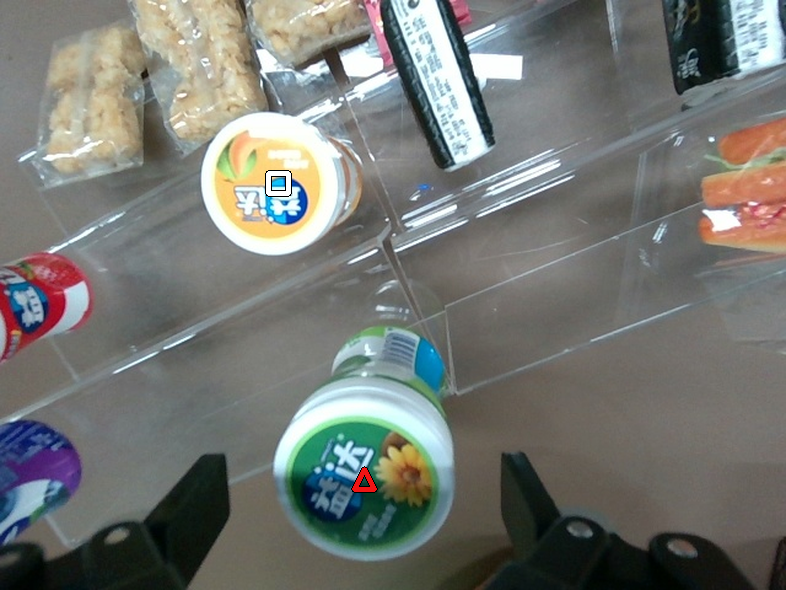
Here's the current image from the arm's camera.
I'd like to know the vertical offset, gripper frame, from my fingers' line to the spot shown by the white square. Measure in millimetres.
92 up
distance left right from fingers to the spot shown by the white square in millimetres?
37 to the left
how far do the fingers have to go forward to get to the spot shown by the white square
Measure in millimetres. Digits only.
39
